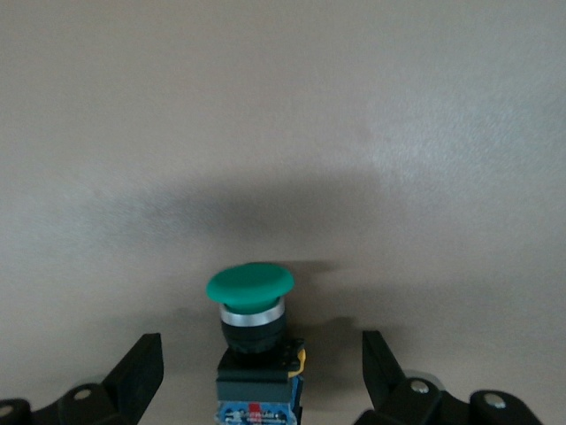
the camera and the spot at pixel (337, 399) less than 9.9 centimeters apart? No
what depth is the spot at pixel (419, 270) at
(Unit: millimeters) The depth is 158 millimeters.
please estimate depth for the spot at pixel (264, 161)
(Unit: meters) Its depth is about 0.166 meters.
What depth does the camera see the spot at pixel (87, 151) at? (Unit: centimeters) I'd estimate 18.1 centimeters.
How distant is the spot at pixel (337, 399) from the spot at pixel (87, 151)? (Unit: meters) About 0.183 meters apart.
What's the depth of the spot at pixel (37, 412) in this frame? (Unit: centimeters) The depth is 10.3 centimeters.
